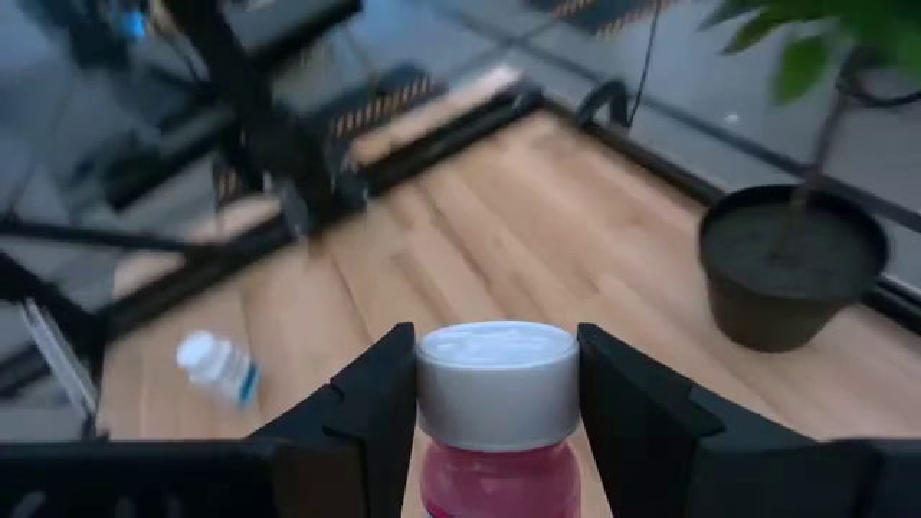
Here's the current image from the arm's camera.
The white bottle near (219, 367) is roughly 5.0 cm across.
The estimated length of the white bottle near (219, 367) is 8.9 cm.
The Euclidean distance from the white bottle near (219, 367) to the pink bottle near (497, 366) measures 46.0 cm.
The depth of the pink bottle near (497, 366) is 9.1 cm.
